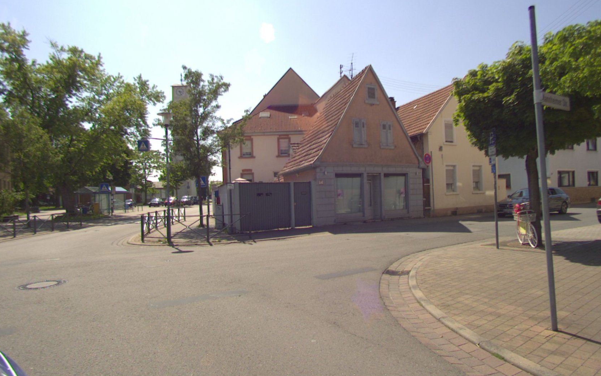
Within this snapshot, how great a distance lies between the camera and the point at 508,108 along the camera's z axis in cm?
850

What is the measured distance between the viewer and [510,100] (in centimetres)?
835

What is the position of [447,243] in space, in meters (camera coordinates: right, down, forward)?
(4.49, 1.63, 10.98)

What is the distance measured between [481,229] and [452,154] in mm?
8140

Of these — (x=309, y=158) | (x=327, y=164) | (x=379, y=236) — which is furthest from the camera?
(x=309, y=158)

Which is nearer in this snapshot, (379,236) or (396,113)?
(379,236)

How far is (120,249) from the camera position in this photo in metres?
11.5

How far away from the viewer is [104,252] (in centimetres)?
1123

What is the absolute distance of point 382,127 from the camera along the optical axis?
59.7 feet

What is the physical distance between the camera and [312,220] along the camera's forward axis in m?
16.0

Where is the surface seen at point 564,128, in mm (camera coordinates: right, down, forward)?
(6809, -1481, 9381)

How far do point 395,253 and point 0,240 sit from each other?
17747 millimetres

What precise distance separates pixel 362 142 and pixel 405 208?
4.47 meters

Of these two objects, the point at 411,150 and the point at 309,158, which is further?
the point at 411,150

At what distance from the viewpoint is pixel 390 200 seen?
742 inches

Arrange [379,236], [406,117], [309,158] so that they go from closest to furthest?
[379,236]
[309,158]
[406,117]

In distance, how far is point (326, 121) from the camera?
63.9 ft

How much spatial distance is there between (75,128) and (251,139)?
582 inches

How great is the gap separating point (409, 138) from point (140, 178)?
72.2 meters

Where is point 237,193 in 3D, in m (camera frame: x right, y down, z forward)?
(-2.52, 0.23, 14.22)

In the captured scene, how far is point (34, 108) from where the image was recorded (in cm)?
3140

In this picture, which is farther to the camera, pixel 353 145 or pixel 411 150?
pixel 411 150

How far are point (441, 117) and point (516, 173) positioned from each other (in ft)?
41.1
